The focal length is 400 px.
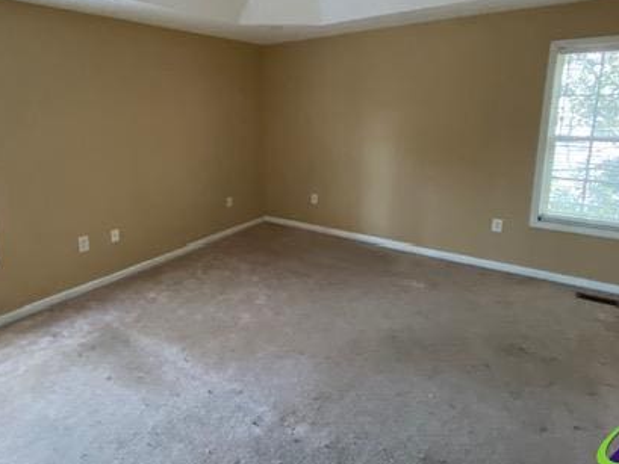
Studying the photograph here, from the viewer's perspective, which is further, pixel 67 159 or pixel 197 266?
pixel 197 266

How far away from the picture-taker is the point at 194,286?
11.2 feet

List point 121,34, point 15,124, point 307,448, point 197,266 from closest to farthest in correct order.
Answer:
point 307,448 < point 15,124 < point 121,34 < point 197,266

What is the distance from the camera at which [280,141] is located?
494cm

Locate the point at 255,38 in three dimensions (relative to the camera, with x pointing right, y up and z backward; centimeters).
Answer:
(-63, 219, -422)

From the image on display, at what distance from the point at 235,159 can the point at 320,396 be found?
3.12 metres

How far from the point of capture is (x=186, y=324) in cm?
284

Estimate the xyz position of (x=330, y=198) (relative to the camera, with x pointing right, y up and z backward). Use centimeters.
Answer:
(22, 42, -477)

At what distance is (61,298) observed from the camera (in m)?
3.04

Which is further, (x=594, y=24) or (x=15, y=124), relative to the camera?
(x=594, y=24)

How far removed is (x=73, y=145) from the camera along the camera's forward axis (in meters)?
2.88

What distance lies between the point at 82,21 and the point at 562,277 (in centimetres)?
448

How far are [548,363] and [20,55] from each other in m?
3.94

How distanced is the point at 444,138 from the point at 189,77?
2591 millimetres

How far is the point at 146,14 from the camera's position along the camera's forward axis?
2.85m

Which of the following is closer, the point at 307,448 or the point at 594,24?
the point at 307,448

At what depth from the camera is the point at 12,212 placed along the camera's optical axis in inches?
103

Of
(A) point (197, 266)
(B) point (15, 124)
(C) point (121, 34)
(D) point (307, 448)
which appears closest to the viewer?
(D) point (307, 448)

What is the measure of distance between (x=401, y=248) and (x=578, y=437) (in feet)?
8.04

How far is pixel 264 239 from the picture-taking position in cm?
466

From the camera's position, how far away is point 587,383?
8.23 feet

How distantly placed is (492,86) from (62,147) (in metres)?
3.67

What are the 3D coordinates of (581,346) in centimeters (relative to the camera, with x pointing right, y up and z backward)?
(167, -69, -286)
